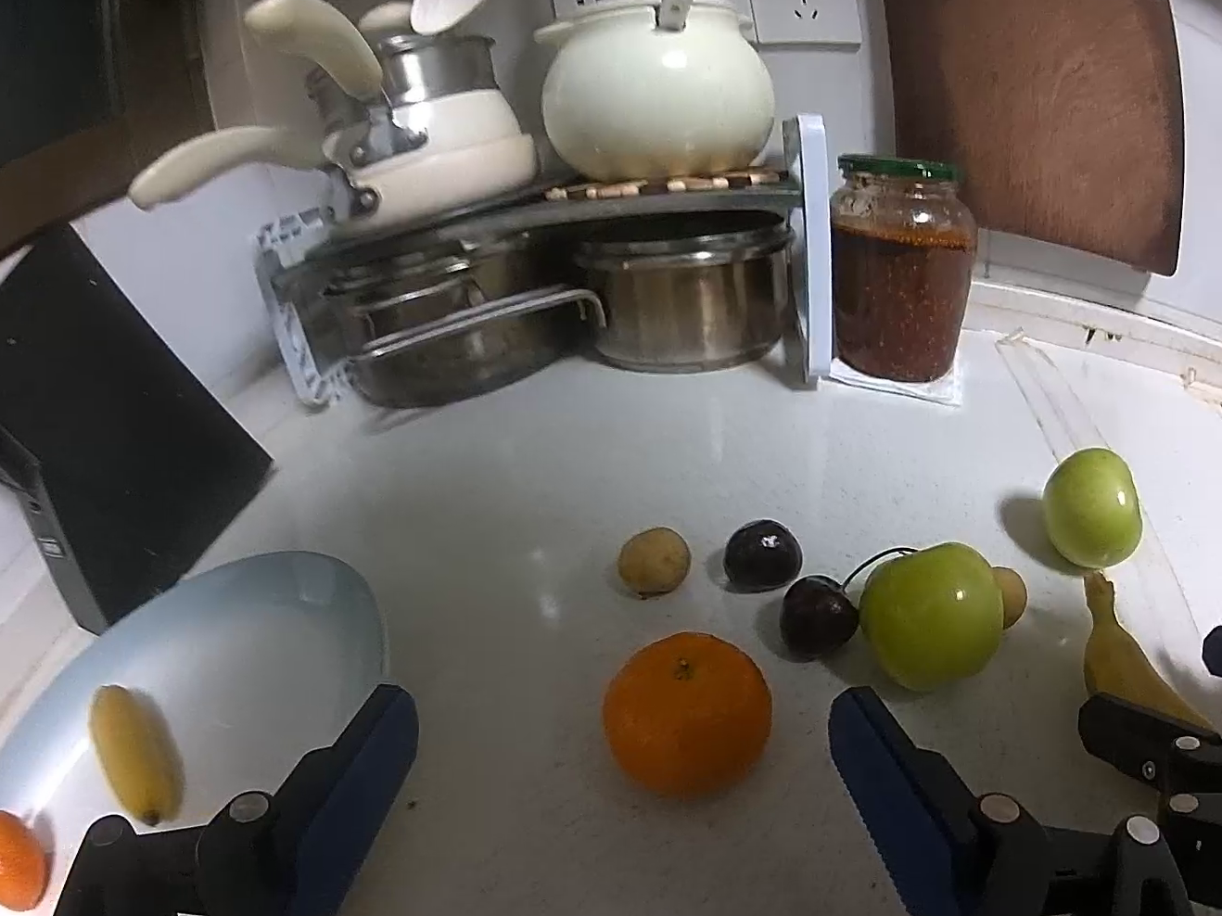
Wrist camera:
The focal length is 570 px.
breadth of the orange at 687,711 = 45 millimeters
